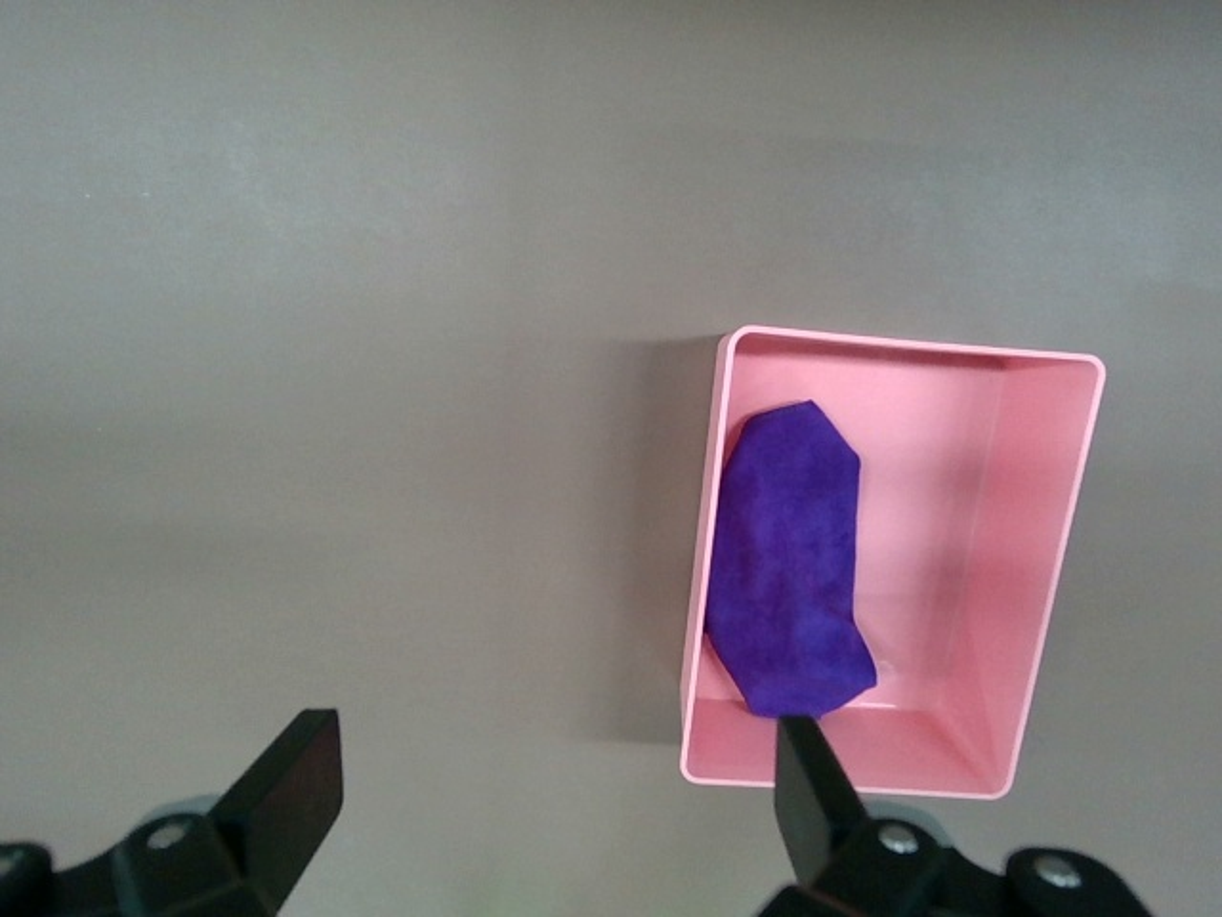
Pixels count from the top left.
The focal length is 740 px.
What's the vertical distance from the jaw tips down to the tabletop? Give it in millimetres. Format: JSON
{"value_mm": 410}
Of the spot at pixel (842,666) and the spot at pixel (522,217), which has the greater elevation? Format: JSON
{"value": "spot at pixel (842,666)"}
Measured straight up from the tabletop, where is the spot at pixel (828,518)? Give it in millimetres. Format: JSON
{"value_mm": 16}
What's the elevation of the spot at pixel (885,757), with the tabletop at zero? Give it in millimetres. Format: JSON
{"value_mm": 62}
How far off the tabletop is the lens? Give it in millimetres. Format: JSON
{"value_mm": 555}
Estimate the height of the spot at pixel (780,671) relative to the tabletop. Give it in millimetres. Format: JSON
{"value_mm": 37}
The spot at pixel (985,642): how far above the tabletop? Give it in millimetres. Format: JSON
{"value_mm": 39}
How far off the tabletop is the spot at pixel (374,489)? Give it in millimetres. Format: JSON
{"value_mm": 0}
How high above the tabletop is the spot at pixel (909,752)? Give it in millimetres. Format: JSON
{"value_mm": 53}
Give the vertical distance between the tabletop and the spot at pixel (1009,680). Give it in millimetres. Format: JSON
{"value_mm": 75}
